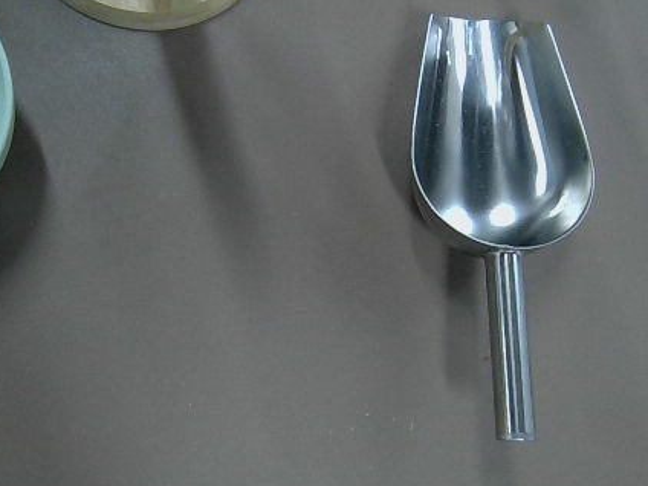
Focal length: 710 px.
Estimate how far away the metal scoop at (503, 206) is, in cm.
39.0
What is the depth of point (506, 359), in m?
0.344
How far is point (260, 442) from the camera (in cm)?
37.7
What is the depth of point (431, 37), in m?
0.381
